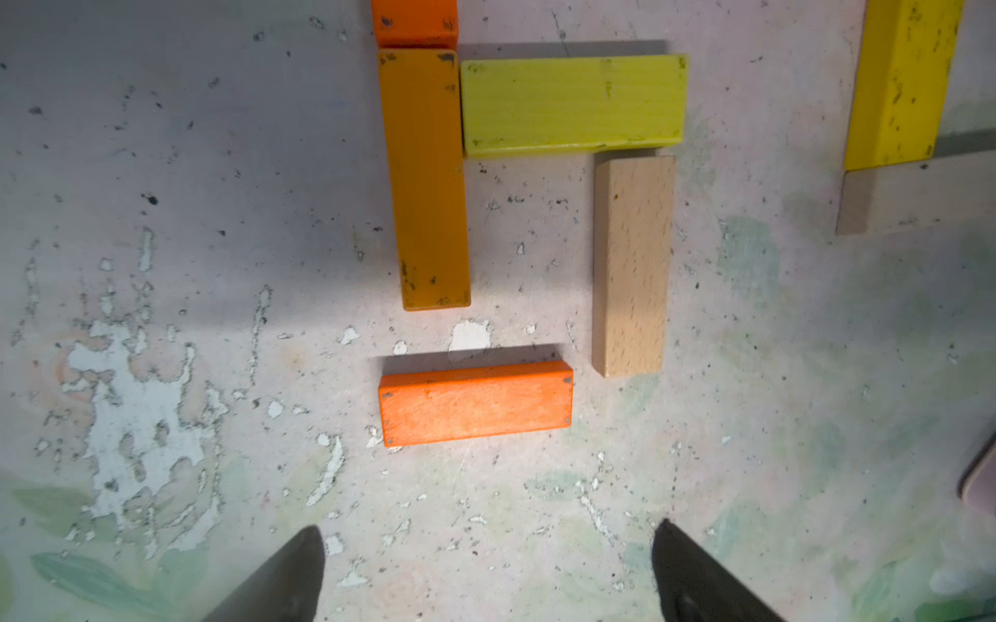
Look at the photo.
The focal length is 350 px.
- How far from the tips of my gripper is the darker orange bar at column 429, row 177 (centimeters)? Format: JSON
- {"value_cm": 11.4}
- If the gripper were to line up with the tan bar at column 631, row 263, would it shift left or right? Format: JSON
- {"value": "right"}
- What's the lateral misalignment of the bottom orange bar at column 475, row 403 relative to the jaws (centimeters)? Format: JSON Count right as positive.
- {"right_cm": -0.5}
